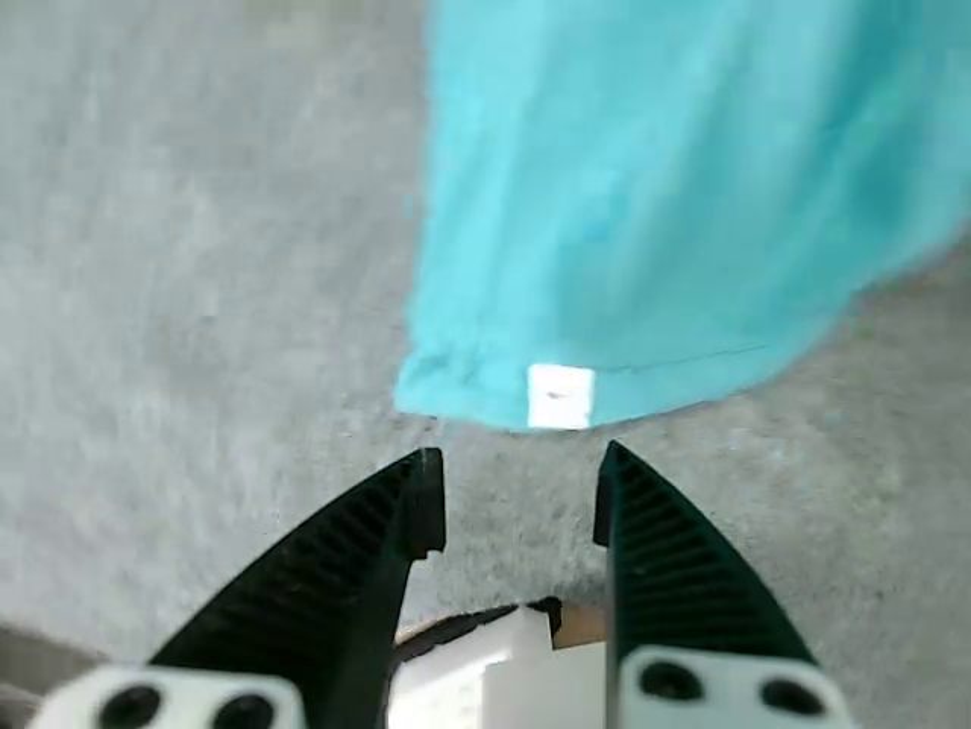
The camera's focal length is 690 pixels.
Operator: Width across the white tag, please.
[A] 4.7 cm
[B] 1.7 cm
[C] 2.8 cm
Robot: [B] 1.7 cm
